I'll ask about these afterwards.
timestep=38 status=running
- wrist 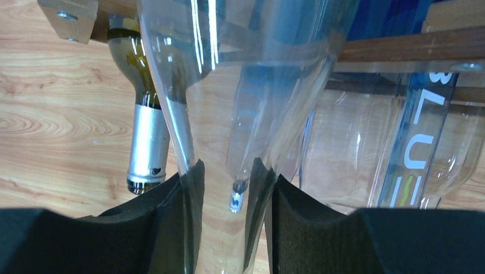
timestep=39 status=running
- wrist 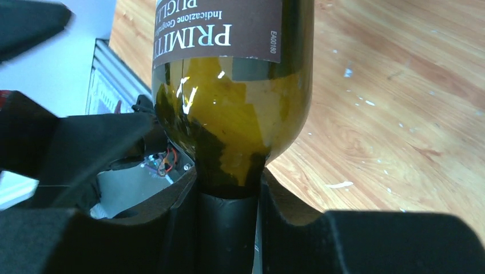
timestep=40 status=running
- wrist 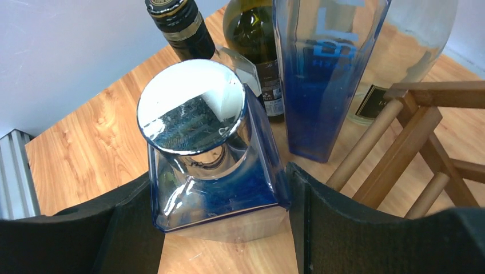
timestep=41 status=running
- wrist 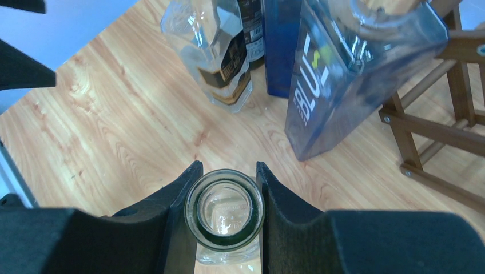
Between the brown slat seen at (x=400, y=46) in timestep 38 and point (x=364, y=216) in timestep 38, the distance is 7.5 cm.
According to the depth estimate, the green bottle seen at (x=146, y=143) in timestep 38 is 18.0 cm from the camera.
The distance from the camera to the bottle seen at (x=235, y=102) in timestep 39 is 8.9 cm.
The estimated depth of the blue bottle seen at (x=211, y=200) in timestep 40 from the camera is 9.5 cm.
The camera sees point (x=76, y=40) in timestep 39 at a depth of 55.6 cm.
